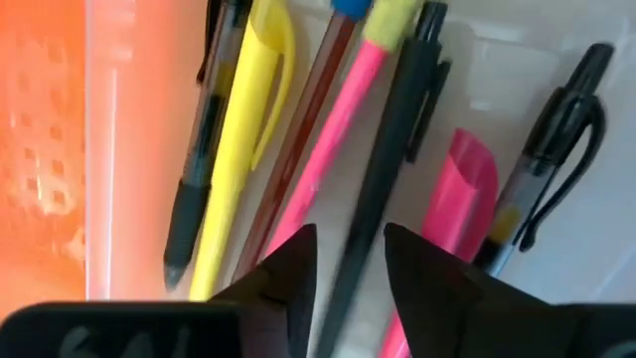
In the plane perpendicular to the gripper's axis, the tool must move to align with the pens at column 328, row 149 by 1 cm left and 3 cm up.
